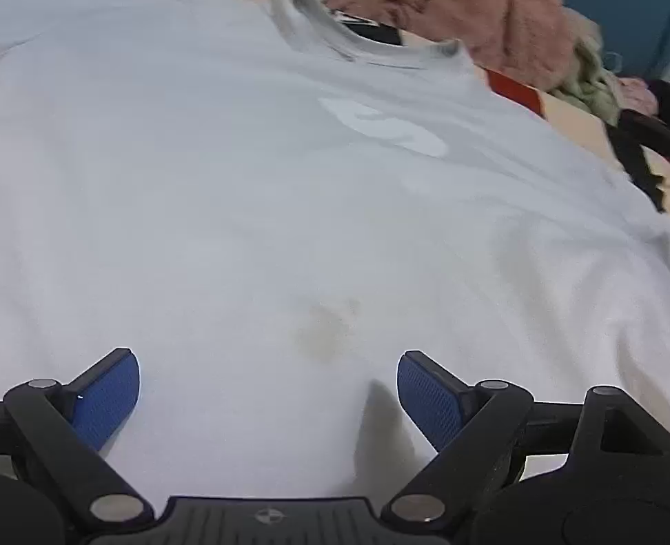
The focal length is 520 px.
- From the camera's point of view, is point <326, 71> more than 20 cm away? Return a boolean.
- true
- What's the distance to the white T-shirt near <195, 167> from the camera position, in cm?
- 25.0 cm
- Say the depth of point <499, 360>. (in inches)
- 9.0 in
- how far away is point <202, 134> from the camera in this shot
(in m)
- 0.274 m
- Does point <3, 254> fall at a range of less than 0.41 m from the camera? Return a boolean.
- true
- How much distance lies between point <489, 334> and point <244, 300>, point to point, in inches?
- 4.7 in
